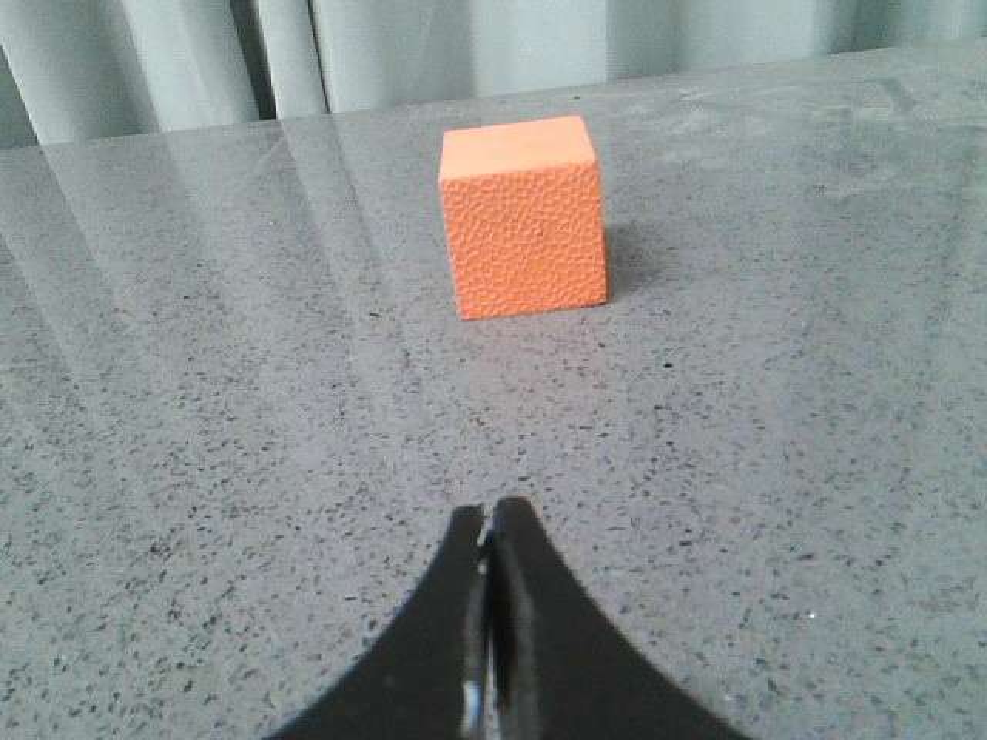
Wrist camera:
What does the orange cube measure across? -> ~2.3 inches.
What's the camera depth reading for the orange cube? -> ~11.3 inches.
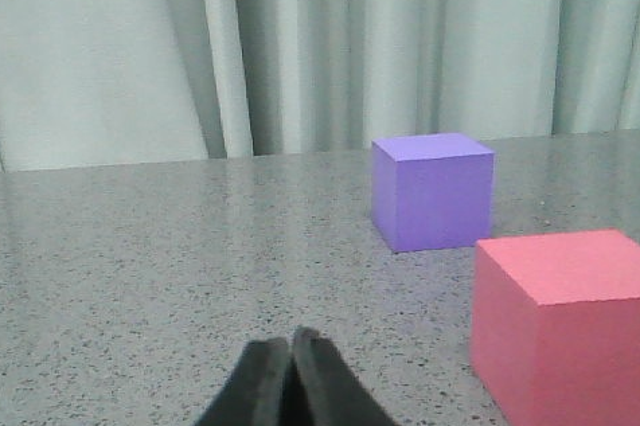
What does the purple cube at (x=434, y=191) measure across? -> ~3.2 inches.
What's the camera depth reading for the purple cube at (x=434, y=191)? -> ~15.7 inches.
